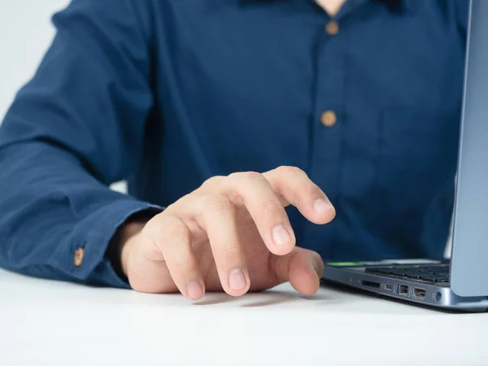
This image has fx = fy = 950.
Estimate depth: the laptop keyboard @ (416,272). 858 millimetres.
